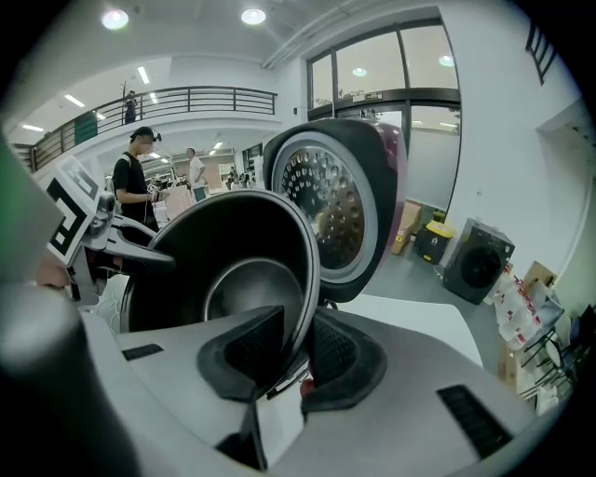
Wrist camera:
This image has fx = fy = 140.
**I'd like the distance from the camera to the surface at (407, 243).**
208 cm

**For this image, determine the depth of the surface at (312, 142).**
15 cm

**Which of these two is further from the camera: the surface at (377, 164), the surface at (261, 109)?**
the surface at (261, 109)

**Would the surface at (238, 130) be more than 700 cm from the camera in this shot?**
no

